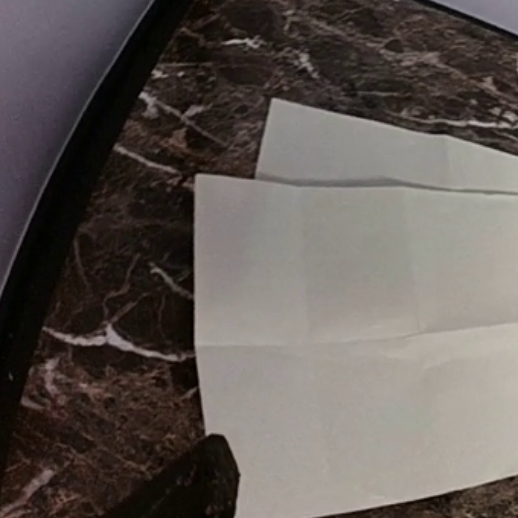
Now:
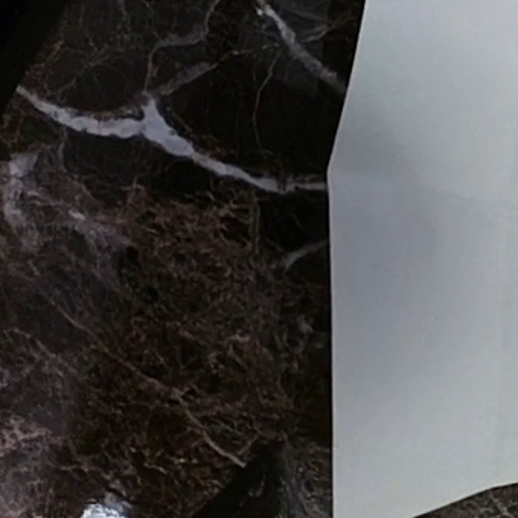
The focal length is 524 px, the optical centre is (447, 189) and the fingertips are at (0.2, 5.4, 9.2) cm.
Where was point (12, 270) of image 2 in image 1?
[54, 415]
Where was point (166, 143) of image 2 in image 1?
[120, 345]
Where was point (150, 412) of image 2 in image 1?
[130, 479]
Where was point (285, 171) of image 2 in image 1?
[179, 349]
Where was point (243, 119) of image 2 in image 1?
[154, 327]
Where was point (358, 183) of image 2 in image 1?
[215, 350]
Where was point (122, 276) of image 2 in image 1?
[108, 411]
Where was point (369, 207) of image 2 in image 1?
[222, 361]
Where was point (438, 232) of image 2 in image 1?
[264, 368]
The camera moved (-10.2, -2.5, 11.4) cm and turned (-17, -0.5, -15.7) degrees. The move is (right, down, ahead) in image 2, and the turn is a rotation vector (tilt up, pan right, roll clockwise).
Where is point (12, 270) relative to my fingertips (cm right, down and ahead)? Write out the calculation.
Same point in image 1: (54, 415)
Lens distortion: too large to triangulate
Estimated depth ≈ 9.8 cm
Right of the camera ≈ -10.9 cm
Down from the camera ≈ 2.0 cm
Offset = (right, down, depth) - fingertips = (-10.9, 2.0, 9.8) - (0.2, 5.4, 9.2) = (-11.1, -3.4, 0.6) cm
Is that point where the fingertips would close? no
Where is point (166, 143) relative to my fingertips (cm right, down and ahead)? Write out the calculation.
Same point in image 1: (120, 345)
Lens distortion: too large to triangulate
Estimated depth ≈ 12.2 cm
Right of the camera ≈ -7.3 cm
Down from the camera ≈ -1.2 cm
Offset = (right, down, depth) - fingertips = (-7.3, -1.2, 12.2) - (0.2, 5.4, 9.2) = (-7.5, -6.6, 3.0) cm
Is that point where the fingertips would close? no
